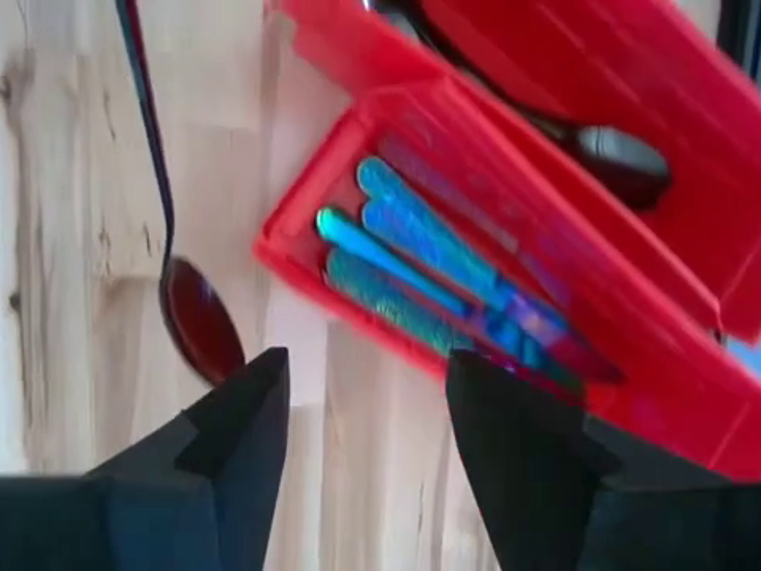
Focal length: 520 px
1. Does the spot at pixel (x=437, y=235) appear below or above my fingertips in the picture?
In the picture, the spot at pixel (x=437, y=235) is above the fingertips.
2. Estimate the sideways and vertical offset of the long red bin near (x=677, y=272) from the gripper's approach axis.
Go 0.164 m to the right and 0.028 m down.
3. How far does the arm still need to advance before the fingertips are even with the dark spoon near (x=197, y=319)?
Roughly 0.171 m ahead of the tips.
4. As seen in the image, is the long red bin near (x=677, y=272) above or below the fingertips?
The long red bin near (x=677, y=272) appears above the fingertips in the image.
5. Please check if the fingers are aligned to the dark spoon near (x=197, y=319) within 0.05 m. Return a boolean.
False
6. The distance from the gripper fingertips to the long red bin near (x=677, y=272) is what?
Around 0.219 m, I'd say.
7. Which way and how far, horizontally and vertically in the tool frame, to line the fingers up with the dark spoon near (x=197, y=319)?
Aligning the claw with the dark spoon near (x=197, y=319) in the end effector's frame takes 0.084 m to the left and 0.067 m down.
